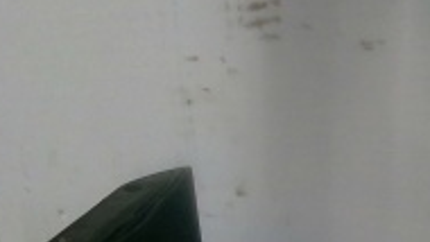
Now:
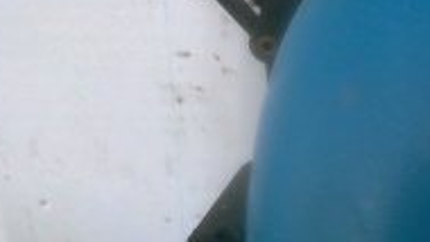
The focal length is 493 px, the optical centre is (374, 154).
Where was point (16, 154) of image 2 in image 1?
[37, 166]
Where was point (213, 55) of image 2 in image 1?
[220, 57]
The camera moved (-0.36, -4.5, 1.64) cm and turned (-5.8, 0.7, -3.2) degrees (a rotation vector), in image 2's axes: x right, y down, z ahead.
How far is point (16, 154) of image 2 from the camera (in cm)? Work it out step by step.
In image 1: (37, 166)
Lens distortion: small
With the camera's turn undone = (37, 166) rotated by (5.8, -0.7, 3.2) degrees = (28, 97)
Disparity in y = 97 − 154 = -57 px
Pixels from centre = 97 − 154 = -57 px
Depth = (focal length × move down − pixels from centre × move ahead) ÷ disparity = (493 × (-4.5) − (-57) × 1.64) ÷ (-57) = (-2218.5 − (-93.48)) ÷ (-57) = -2125.02 ÷ (-57) = 37.3 cm
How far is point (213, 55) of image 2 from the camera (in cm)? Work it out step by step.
In image 1: (220, 57)
Lens distortion: small
With the camera's turn undone = (220, 57) rotated by (5.8, -0.7, 3.2) degrees = (216, -6)
Disparity in y = -6 − 55 = -61 px
Pixels from centre = -6 − 154 = -160 px
Depth = (focal length × move down − pixels from centre × move ahead) ÷ disparity = (493 × (-4.5) − (-160) × 1.64) ÷ (-61) = (-2218.5 − (-262.4)) ÷ (-61) = -1956.1 ÷ (-61) = 32.1 cm
